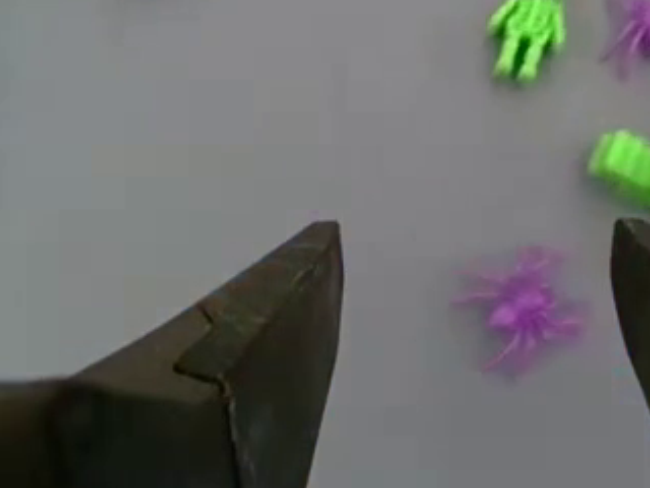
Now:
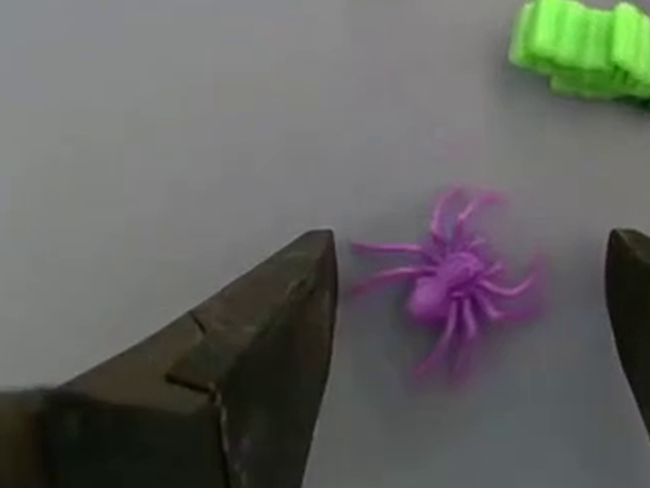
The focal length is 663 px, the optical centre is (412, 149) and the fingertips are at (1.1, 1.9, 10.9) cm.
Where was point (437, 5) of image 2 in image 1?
[545, 122]
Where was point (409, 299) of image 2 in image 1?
[491, 316]
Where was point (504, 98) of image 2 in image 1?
[580, 194]
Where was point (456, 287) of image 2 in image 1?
[524, 313]
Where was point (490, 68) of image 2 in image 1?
[573, 172]
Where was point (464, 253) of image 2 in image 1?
[535, 291]
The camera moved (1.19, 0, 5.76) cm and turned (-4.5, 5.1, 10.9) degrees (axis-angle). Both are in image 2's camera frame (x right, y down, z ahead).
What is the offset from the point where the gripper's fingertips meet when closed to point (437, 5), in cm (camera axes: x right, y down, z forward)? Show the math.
Same point in image 1: (545, 122)
Lens distortion: small
Corrected for the turn = (545, 122) rotated by (4.5, -5.1, -10.9) degrees = (473, 52)
Parallax in y = 52 − 5 = 47 px
Pixels from centre = 52 − 149 = -97 px
Depth = (focal length × move down − pixels from centre × move ahead) / parallax = (663 × 0 − (-97) × 5.76) / 47 = (0 − (-558.72)) / 47 = 558.72 / 47 = 11.9 cm
Right of the camera = (x − centre x) × depth / focal length = (437 − 412) × 11.9 / 663 = 0.4 cm
Down from the camera = (y − centre y) × depth / focal length = (5 − 149) × 11.9 / 663 = -2.6 cm
Offset = (right, down, depth) − fingertips = (0.4, -2.6, 11.9) − (1.1, 1.9, 10.9) = (-0.7, -4.5, 1.0) cm
Between the fingers? no
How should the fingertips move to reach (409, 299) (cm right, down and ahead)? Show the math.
Same point in image 1: (491, 316)
Lens distortion: small
Corrected for the turn = (491, 316) rotated by (4.5, -5.1, -10.9) degrees = (456, 249)
Parallax in y = 249 − 299 = -50 px
Pixels from centre = 249 − 149 = 100 px
Depth = (focal length × move down − pixels from centre × move ahead) / parallax = (663 × 0 − 100 × 5.76) / (-50) = (0 − 576) / (-50) = -576 / (-50) = 11.5 cm
Right of the camera = (x − centre x) × depth / focal length = (409 − 412) × 11.5 / 663 = -0.1 cm
Down from the camera = (y − centre y) × depth / focal length = (299 − 149) × 11.5 / 663 = 2.6 cm
Offset = (right, down, depth) − fingertips = (-0.1, 2.6, 11.5) − (1.1, 1.9, 10.9) = (-1.2, 0.7, 0.6) cm
Between the fingers? yes
